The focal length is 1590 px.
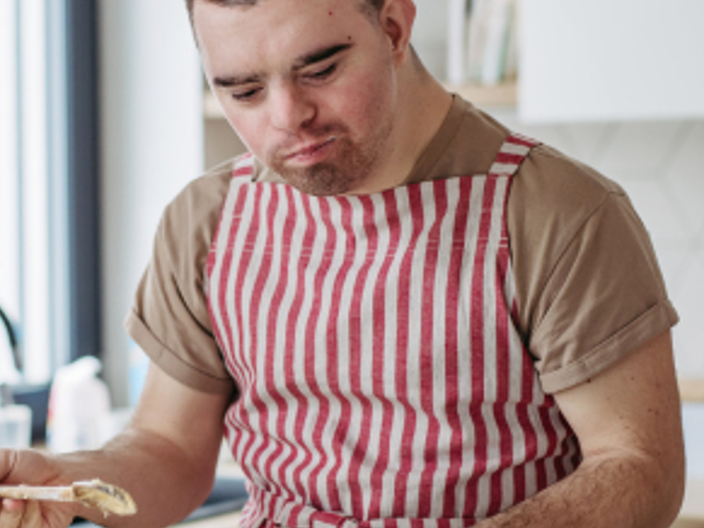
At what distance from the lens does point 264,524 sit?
1.62m

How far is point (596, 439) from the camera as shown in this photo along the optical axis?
4.77 feet

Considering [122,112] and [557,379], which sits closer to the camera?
[557,379]

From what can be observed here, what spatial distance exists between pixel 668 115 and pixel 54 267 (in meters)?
1.30

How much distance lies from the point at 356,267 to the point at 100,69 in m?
1.86

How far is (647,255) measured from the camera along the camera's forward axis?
149cm

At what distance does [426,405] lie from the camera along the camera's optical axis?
1521 mm

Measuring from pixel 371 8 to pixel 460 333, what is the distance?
32 cm

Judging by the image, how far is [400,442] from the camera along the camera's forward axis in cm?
153

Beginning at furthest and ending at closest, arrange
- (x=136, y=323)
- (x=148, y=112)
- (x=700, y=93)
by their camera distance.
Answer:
(x=148, y=112) > (x=700, y=93) > (x=136, y=323)

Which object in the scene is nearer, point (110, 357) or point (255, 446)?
point (255, 446)

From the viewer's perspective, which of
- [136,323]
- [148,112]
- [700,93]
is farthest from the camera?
[148,112]

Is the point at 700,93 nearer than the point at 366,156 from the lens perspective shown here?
No

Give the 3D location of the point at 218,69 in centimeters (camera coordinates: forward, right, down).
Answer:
(138, -12, -17)

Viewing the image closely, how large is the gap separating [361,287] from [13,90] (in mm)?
1869

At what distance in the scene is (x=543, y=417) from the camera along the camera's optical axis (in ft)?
4.98

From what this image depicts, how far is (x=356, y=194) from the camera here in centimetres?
157

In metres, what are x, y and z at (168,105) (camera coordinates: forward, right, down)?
(3.19, -0.37, -0.32)

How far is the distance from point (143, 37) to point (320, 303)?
69.6 inches

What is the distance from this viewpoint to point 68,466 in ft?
4.82

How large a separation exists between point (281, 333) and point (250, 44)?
341mm

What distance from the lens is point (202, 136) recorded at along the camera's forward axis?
123 inches

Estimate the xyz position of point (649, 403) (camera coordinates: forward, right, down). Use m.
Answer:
(1.45, 0.27, 0.12)
